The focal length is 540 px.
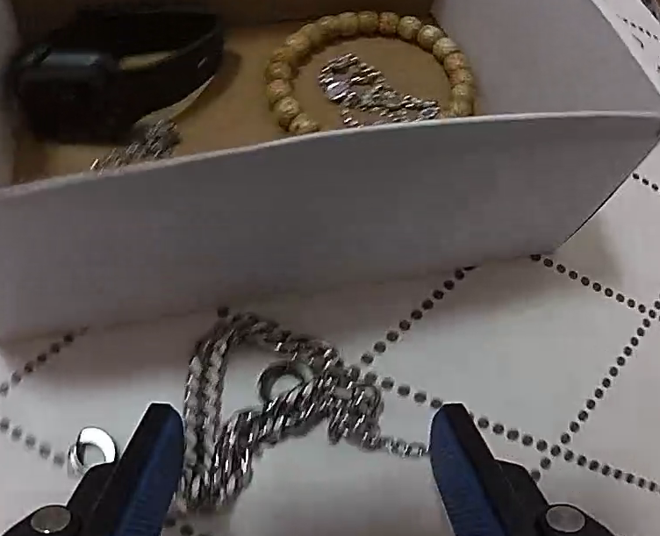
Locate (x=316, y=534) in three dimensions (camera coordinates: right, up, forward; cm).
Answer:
(-0.3, -6.8, 12.5)

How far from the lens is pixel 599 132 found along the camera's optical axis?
105 millimetres

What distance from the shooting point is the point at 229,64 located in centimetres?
18.6

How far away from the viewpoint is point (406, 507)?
130 mm

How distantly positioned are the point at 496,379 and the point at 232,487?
79 mm

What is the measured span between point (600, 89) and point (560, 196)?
3.3cm

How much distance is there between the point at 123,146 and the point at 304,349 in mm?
90

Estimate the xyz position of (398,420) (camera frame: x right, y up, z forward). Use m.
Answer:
(0.019, -0.041, 0.141)

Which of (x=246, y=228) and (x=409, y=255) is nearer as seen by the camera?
(x=246, y=228)

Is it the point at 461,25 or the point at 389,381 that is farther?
the point at 461,25

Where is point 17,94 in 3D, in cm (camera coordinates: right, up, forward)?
(-10.1, 5.7, 14.7)

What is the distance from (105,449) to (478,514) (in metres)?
0.094

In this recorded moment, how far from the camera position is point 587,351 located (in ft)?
0.509

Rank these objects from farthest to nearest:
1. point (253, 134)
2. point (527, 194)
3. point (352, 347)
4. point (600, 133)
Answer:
point (253, 134) → point (352, 347) → point (527, 194) → point (600, 133)

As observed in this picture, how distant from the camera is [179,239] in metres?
0.107

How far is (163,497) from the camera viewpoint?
9.8 cm

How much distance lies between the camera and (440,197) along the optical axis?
0.386 ft

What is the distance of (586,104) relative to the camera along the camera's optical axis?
134 mm

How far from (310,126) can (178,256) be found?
7.5 cm

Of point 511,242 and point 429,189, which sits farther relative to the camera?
point 511,242

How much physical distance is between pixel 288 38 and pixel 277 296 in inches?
3.90

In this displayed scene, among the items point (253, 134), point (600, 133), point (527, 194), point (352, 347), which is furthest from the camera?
point (253, 134)

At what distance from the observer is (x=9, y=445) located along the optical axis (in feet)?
0.406
